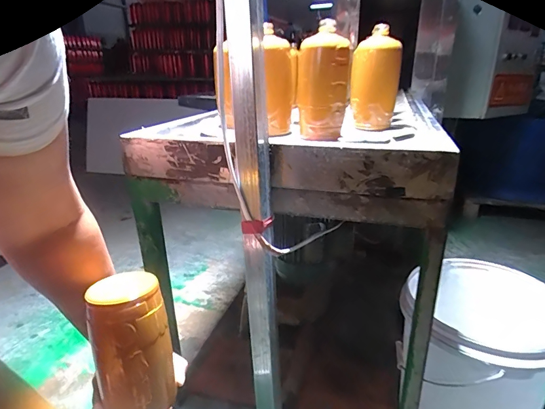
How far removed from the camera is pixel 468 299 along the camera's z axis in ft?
2.955

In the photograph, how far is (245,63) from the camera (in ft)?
1.619

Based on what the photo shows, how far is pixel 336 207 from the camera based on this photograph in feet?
1.941

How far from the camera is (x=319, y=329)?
3.871 feet

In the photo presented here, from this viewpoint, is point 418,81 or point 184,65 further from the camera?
point 184,65

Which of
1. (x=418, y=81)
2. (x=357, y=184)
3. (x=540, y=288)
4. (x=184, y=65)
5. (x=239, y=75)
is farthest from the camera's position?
(x=184, y=65)

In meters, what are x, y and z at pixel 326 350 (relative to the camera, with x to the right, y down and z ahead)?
(0.160, 0.431, 1.111)

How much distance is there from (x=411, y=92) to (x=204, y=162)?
0.983 meters

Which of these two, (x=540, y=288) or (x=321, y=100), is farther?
(x=540, y=288)

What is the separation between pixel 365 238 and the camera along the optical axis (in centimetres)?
116.3

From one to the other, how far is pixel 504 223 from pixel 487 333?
1.181m

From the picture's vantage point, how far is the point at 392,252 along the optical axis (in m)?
1.439

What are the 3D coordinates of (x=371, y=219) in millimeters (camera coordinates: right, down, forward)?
(150, 23, 568)

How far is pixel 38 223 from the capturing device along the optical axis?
0.376 metres

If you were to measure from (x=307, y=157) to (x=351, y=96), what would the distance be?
251 millimetres

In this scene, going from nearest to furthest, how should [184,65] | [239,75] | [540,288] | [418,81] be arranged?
[239,75], [540,288], [418,81], [184,65]

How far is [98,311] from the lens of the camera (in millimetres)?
398

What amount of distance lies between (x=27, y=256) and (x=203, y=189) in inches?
11.50

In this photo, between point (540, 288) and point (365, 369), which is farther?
point (365, 369)

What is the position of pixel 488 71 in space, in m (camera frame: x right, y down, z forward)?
(0.716, -0.441, 1.242)

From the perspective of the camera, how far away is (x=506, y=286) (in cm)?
84.2

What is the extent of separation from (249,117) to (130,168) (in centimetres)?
27.9

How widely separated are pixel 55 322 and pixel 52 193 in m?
1.107
